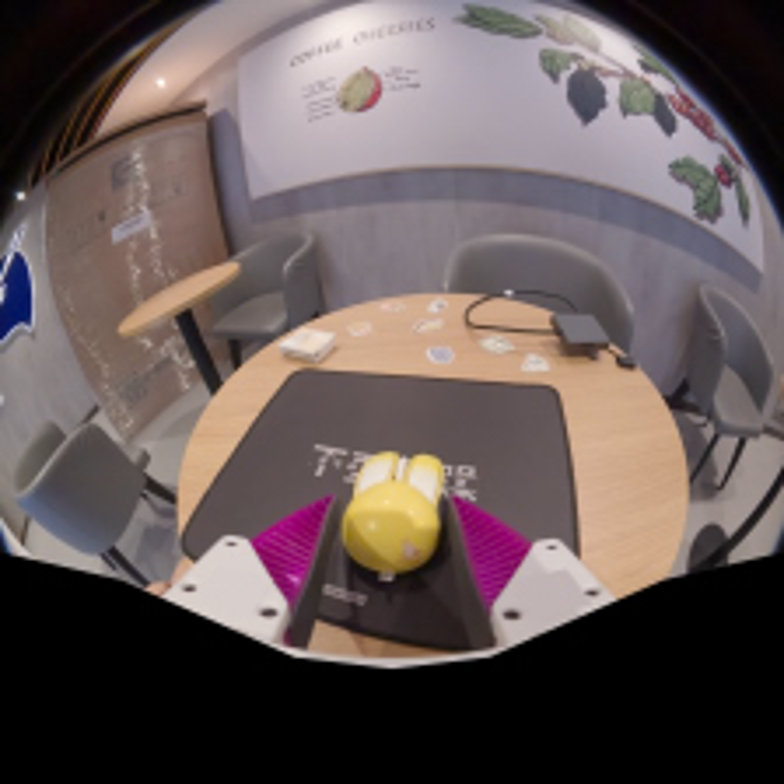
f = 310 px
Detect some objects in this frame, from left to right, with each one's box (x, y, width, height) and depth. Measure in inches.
- small wooden table: [119, 262, 123, 130], 30.0 in
- small wooden table: [178, 294, 512, 364], 8.6 in
- black mat: [182, 371, 396, 280], 9.7 in
- gray chair: [210, 231, 116, 137], 69.1 in
- white card stack: [280, 329, 56, 35], 15.2 in
- small sticker: [427, 346, 28, 18], 14.4 in
- gray chair: [444, 234, 190, 120], 38.5 in
- small sticker: [480, 336, 34, 18], 14.7 in
- small sticker: [522, 354, 28, 17], 13.3 in

